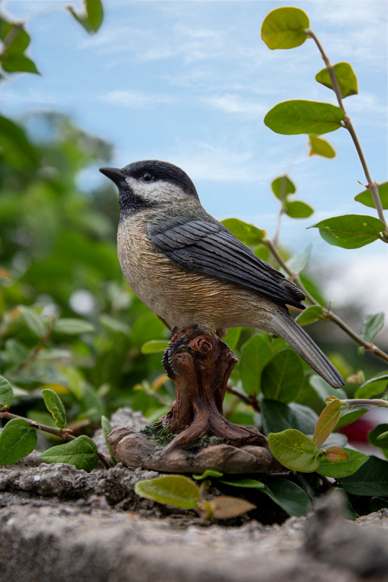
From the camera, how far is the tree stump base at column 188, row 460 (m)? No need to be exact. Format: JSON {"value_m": 0.25}
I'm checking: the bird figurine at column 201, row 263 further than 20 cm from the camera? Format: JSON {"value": true}
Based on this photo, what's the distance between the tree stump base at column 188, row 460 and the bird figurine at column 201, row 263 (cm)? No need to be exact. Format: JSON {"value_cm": 8}
